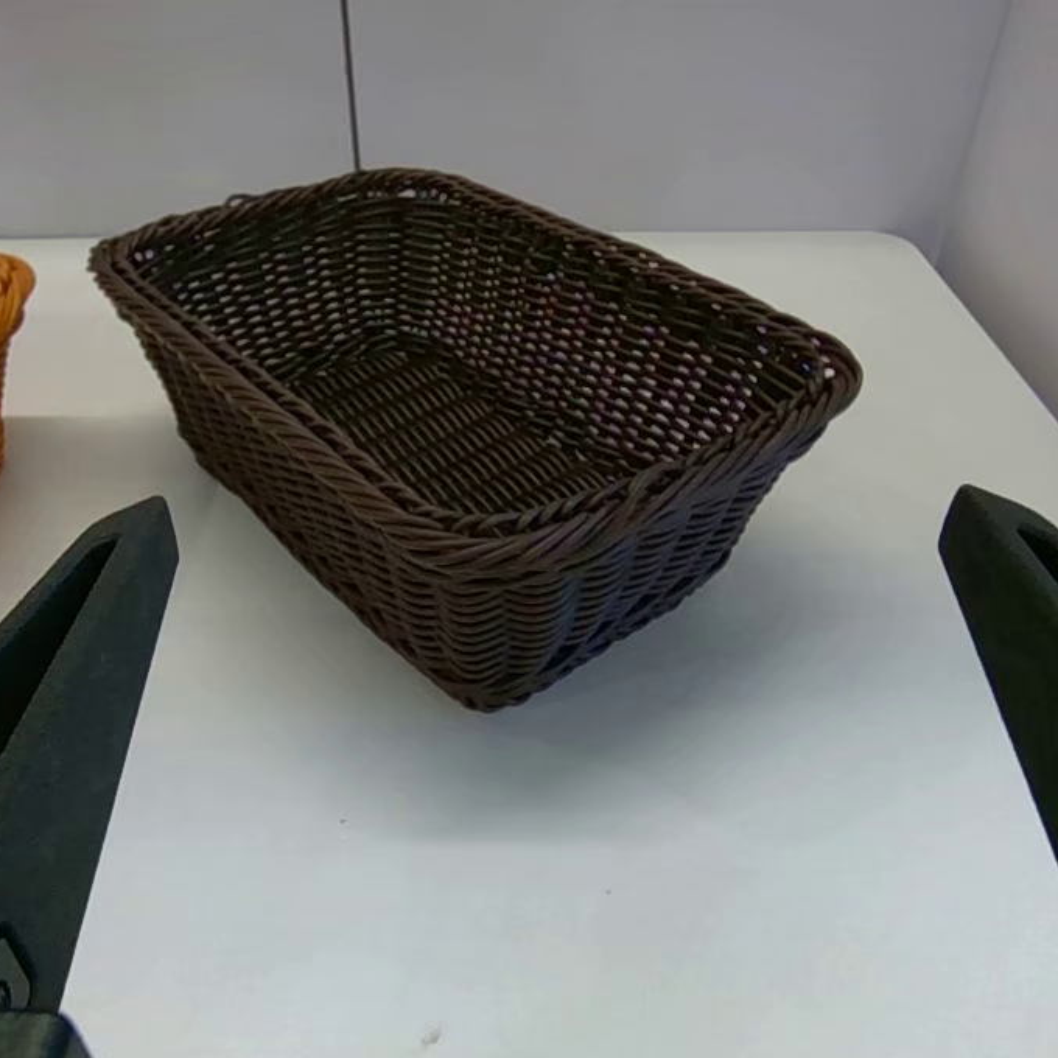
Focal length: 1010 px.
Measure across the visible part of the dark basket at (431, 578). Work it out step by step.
Physical span ≈ 19.6 cm
Edge pixels: (288, 551), (567, 218)
Apparent span = √((567 - 288)² + (551 - 218)²) = 434 px
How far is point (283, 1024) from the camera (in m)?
0.275
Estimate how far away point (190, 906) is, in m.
0.304
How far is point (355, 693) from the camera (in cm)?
37.3
